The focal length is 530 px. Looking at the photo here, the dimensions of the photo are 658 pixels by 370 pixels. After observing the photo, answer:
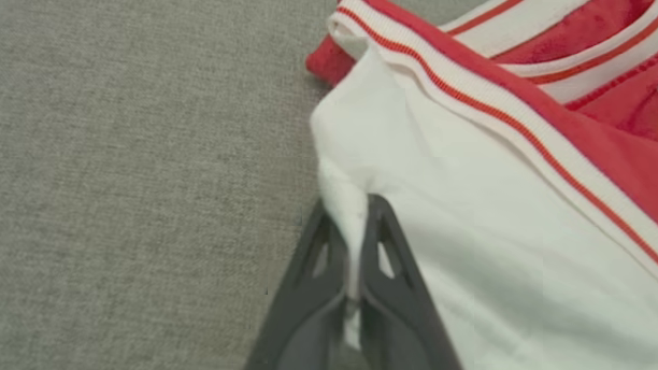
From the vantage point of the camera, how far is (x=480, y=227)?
0.14 metres

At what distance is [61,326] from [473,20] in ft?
0.55

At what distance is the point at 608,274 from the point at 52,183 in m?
0.15

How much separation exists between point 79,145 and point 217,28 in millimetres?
74

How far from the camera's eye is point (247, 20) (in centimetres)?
20.6

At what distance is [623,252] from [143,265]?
0.13m

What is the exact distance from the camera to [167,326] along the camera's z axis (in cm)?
12.5

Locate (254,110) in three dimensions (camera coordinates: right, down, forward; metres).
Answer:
(-0.025, -0.025, 0.175)

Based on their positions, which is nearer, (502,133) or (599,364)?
(599,364)

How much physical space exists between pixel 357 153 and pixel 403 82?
4.1cm

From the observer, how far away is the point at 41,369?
0.11 meters

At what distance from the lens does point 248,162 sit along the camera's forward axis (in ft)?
0.52

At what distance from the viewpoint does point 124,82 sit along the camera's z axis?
0.17 meters

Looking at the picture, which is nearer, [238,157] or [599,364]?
[599,364]

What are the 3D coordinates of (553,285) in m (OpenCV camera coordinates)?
(0.058, 0.026, 0.133)

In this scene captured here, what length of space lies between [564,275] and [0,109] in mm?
167

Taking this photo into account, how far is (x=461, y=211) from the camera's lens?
0.14m

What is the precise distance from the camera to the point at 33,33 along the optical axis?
0.582 feet

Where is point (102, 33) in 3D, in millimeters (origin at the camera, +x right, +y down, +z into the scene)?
(-80, -53, 184)

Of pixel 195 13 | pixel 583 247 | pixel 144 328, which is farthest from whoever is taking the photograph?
pixel 195 13

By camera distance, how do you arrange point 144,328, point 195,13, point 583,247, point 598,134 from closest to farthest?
1. point 144,328
2. point 583,247
3. point 598,134
4. point 195,13

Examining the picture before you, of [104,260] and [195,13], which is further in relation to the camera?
[195,13]

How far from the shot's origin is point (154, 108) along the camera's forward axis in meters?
0.17
